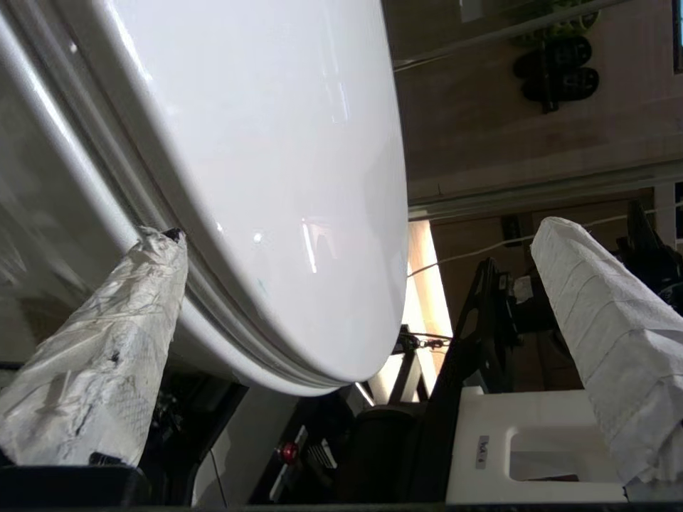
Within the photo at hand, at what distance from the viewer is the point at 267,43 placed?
0.849 ft

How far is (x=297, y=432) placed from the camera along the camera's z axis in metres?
0.597

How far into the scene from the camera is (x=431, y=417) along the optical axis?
0.501 meters

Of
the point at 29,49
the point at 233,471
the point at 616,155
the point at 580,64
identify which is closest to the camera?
the point at 29,49

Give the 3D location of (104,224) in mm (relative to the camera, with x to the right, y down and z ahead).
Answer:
(-105, -14, 197)

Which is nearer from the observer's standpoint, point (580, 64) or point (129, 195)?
point (129, 195)

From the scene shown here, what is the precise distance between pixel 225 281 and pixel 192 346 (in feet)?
0.185

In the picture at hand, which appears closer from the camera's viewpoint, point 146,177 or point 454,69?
point 146,177

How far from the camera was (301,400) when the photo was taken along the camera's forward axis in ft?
2.019

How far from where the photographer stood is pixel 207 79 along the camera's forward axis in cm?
20.6

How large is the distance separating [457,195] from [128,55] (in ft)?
3.725

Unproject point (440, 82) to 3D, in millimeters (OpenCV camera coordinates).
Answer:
(326, -578, 1560)

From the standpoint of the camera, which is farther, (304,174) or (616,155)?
(616,155)

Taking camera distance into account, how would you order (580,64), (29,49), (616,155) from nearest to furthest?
(29,49)
(616,155)
(580,64)

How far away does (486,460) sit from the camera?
453 millimetres

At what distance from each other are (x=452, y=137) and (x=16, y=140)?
153.8 centimetres

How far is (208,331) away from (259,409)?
0.326 metres

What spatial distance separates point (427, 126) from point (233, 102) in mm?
1479

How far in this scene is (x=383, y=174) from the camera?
0.421 metres

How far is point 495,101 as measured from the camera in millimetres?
1511

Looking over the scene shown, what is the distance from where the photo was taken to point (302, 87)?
0.293 metres

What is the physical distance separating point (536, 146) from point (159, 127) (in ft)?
4.952

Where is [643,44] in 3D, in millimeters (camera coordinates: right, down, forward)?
(839, -590, 1325)
